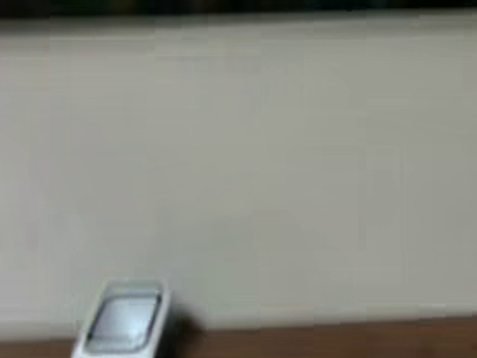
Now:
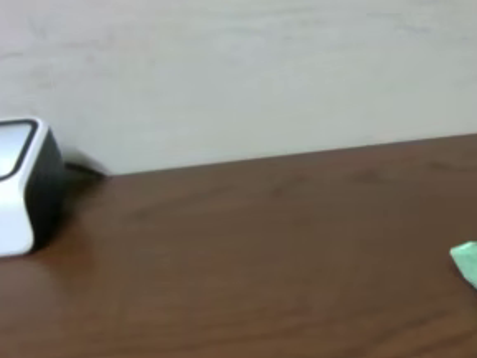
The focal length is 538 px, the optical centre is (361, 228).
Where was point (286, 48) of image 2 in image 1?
[364, 241]
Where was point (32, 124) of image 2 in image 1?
[158, 298]
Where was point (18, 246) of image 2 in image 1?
out of view
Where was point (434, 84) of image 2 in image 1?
out of view
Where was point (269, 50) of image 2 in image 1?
[350, 241]
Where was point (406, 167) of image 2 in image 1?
[459, 347]
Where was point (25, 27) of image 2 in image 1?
[159, 216]
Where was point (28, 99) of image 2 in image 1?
[151, 268]
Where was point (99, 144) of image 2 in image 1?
[202, 304]
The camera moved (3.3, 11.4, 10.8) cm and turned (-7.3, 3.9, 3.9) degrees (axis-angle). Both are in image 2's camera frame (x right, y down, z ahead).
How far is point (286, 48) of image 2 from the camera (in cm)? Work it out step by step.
In image 1: (364, 241)
Lens distortion: small
With the camera's turn undone = (364, 241) rotated by (7.3, -3.9, -3.9) degrees = (326, 173)
Parallax in y = 173 - 48 = 125 px
Pixels from centre = 173 - 228 = -55 px
Depth = (focal length * move down - pixels from centre * move ahead) / parallax = (538 * 11.4 - (-55) * 10.8) / 125 = (6133.2 - (-594)) / 125 = 6727.2 / 125 = 53.8 cm
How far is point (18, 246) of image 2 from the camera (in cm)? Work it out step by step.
In image 1: out of view, so can't triangulate
Depth by eye ≈ 44.4 cm
